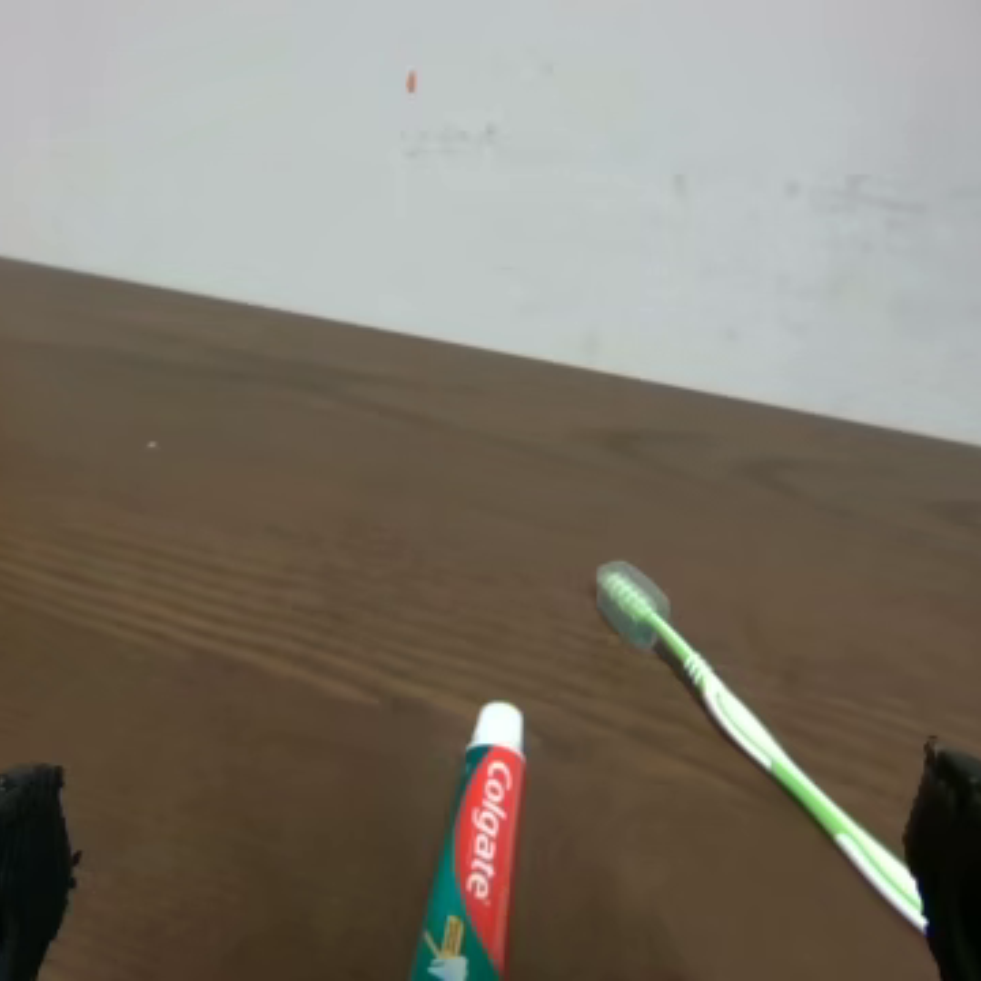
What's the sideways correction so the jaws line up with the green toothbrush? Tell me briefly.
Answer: About 66 mm right, I think.
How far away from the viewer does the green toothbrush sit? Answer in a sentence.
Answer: It's 366 mm away.
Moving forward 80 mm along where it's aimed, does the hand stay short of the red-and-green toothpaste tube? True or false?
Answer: True
